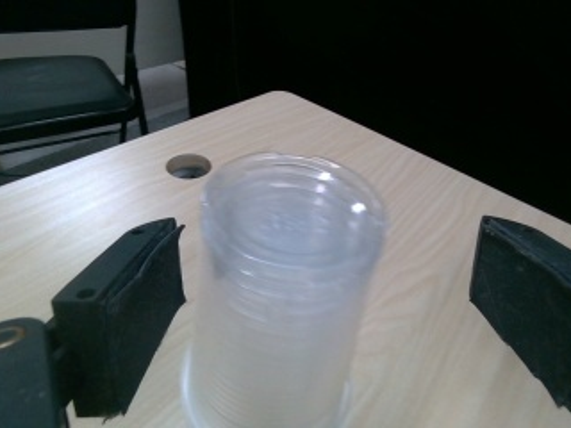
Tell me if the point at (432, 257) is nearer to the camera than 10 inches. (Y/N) N
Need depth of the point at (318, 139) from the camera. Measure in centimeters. about 51.0 centimeters
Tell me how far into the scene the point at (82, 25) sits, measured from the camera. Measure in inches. about 34.7 inches
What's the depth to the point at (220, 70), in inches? about 57.6 inches
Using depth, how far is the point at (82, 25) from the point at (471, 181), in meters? about 0.891 meters
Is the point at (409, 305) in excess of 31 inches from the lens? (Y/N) N
